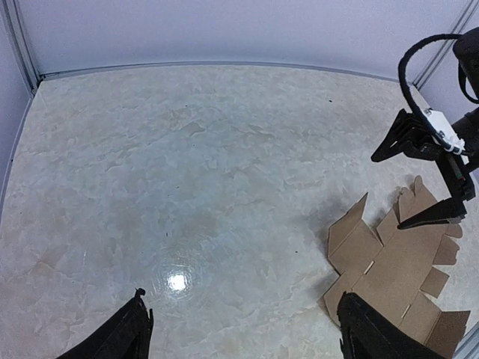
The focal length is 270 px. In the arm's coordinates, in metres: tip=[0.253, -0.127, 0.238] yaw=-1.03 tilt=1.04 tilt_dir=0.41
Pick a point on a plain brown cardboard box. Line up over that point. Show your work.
Plain brown cardboard box: pixel (388, 268)
Going straight down, the gripper lands at: (202, 324)
Gap right in the picture ≈ 0.291 m
Gap up in the picture ≈ 0.067 m
Picture right, in the arm's axes = (cos(yaw), sin(yaw)) = (cos(-1.03), sin(-1.03)) = (0.515, -0.857)
Picture up, in the arm's axes = (-sin(yaw), cos(yaw)) = (0.857, 0.515)
Move = gap right × picture right + gap up × picture up = 0.291 × (0.515, -0.857) + 0.067 × (0.857, 0.515) = (0.207, -0.215) m
Goal = tip + move = (0.253, -0.127) + (0.207, -0.215) = (0.460, -0.342) m
Length of the move = √(0.207² + (-0.215)²) = 0.298 m
Lined up before moving (within 0.02 m)? 0.298 ≥ 0.02, so no
